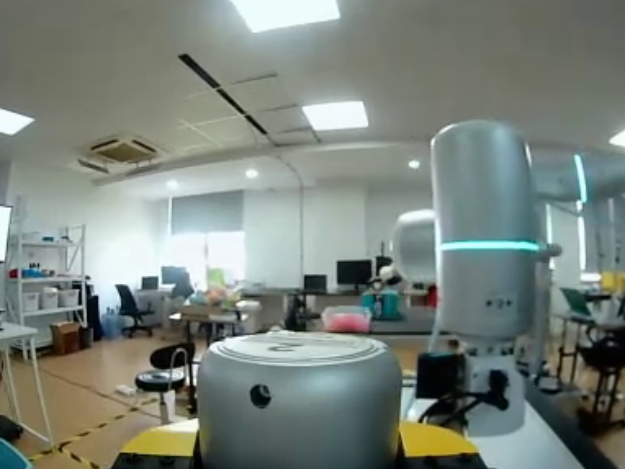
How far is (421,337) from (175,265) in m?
4.775

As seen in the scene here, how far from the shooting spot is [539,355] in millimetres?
1925

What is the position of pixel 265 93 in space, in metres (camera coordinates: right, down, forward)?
(-0.415, -1.296, 2.968)

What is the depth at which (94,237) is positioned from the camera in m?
4.609

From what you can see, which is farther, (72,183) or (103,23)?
(72,183)

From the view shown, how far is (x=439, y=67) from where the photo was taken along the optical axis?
244.9cm

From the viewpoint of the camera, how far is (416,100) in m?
3.064

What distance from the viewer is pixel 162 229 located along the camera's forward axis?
18.773ft

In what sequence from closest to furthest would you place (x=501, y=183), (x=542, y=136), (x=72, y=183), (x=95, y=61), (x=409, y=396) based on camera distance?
1. (x=501, y=183)
2. (x=409, y=396)
3. (x=95, y=61)
4. (x=542, y=136)
5. (x=72, y=183)

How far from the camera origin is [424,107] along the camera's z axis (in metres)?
3.176

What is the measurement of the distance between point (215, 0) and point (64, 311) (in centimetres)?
409.1

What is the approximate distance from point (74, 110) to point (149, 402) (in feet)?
9.117

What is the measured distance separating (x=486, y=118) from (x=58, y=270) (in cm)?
576.5

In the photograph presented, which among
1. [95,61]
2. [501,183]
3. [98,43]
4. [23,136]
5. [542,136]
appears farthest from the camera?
[542,136]

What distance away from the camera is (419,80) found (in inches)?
106.02

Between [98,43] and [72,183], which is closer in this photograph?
[98,43]

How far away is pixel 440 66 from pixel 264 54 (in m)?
1.375

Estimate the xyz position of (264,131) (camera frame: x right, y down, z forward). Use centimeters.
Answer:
(-54.9, -120.4, 387.3)

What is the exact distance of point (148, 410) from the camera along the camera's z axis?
7.019 ft

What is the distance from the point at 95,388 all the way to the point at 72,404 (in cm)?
42.6

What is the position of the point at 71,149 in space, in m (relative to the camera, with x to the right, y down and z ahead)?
(-2.982, -1.163, 3.483)

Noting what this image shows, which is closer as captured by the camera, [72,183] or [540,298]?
[540,298]

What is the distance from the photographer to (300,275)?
5060mm
